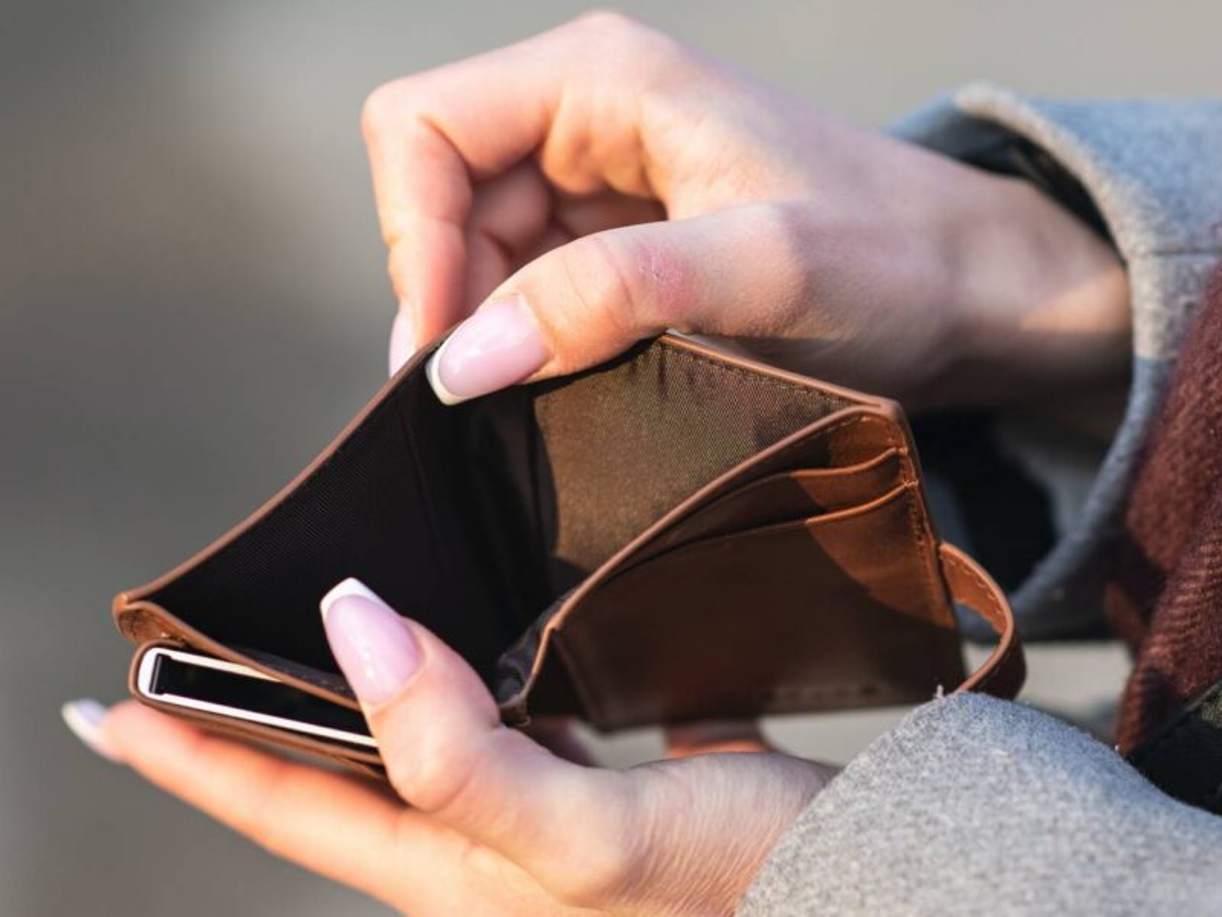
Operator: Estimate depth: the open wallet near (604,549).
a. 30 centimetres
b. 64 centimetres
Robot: a
